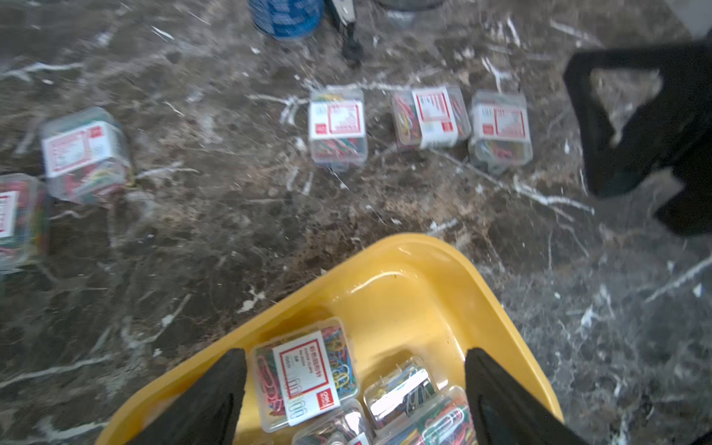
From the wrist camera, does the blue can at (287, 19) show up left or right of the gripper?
Left, judging by the image.
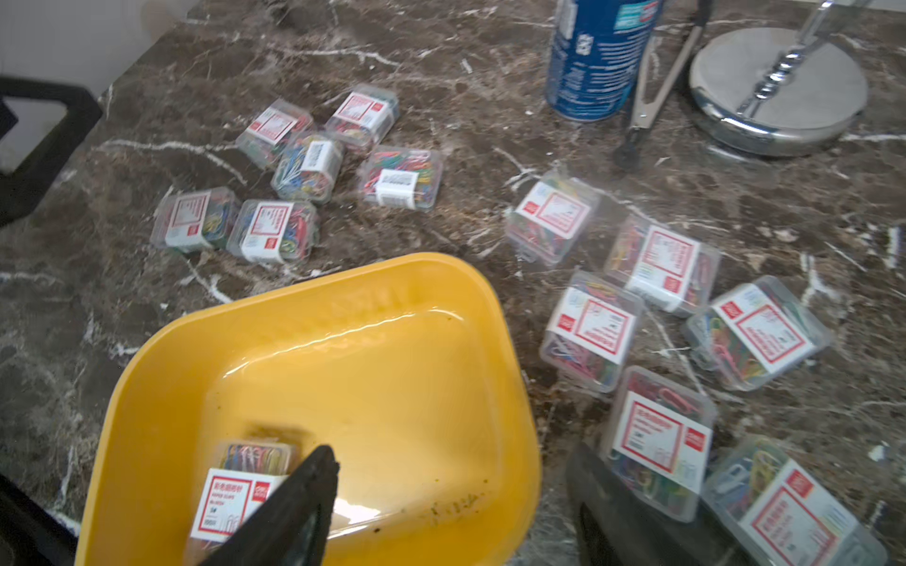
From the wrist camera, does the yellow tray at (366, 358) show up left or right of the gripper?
Left, judging by the image.
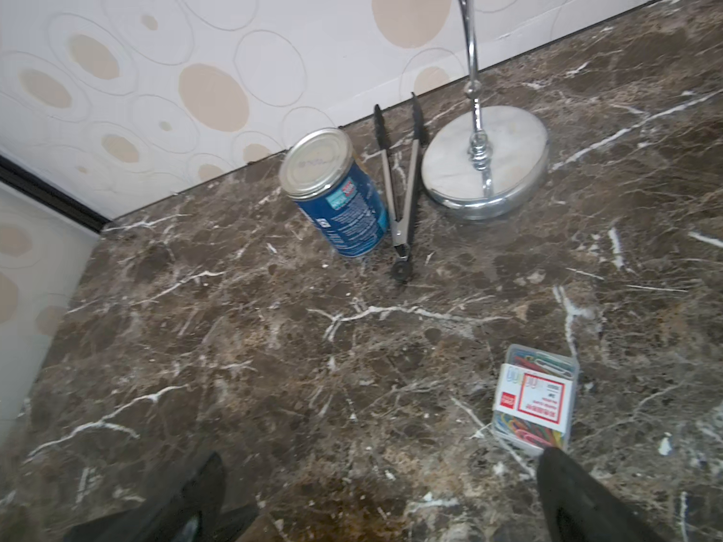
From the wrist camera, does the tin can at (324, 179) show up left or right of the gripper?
Left, judging by the image.
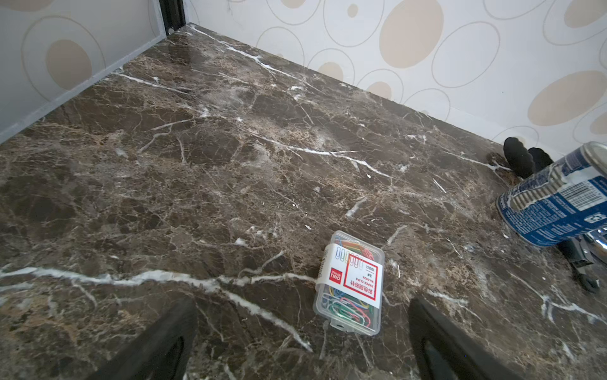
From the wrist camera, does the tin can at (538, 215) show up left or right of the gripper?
Right, judging by the image.
